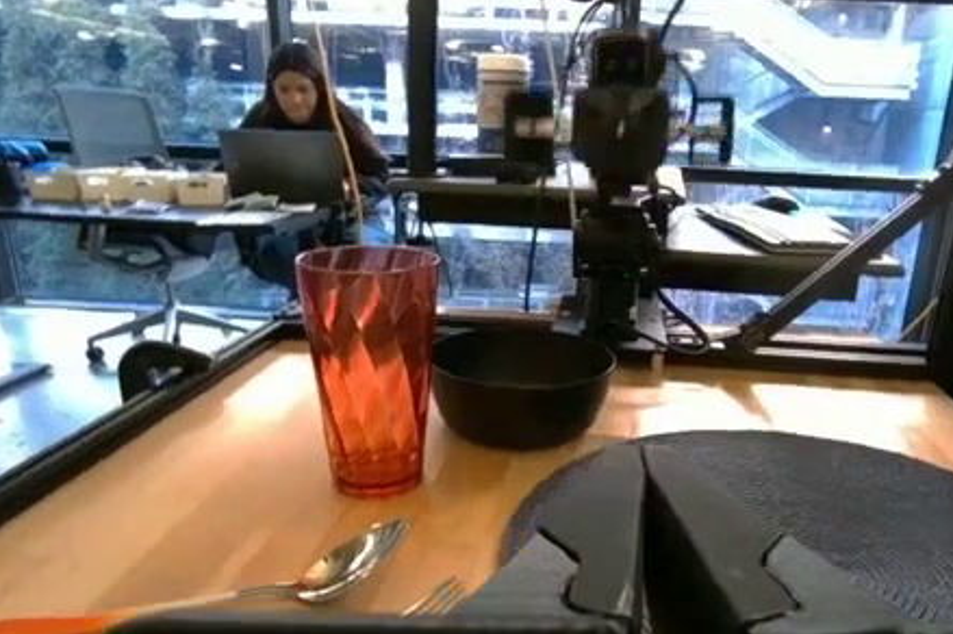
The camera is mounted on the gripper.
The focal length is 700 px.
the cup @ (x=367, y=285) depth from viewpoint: 434 mm
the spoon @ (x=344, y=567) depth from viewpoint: 382 mm
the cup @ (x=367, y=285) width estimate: 73 mm
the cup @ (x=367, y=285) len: 172 mm
